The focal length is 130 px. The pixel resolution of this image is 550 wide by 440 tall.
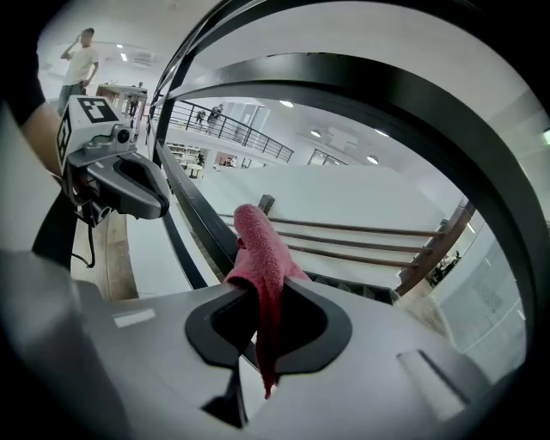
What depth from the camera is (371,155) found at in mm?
4053

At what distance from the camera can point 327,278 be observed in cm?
130.4

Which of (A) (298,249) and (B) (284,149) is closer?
(A) (298,249)

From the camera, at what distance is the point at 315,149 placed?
6.615 metres

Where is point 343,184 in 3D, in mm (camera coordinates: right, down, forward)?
(712, -316, 1234)

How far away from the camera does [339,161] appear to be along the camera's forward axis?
6.102 m

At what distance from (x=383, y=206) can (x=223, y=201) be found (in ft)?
8.275

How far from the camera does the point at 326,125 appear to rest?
16.764ft

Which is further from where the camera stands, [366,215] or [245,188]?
[245,188]

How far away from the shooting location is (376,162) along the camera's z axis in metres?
3.943

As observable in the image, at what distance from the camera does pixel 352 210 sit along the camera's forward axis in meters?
1.197

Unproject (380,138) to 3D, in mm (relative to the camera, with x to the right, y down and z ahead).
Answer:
(3966, -2857, 3638)

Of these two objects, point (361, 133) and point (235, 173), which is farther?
point (361, 133)

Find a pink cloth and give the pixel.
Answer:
[258, 248]

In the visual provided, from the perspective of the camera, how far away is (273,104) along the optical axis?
443.0 centimetres

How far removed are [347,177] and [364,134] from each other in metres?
4.935

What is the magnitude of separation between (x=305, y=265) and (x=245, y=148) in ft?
16.434

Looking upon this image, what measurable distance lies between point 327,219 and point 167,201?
4.684 feet
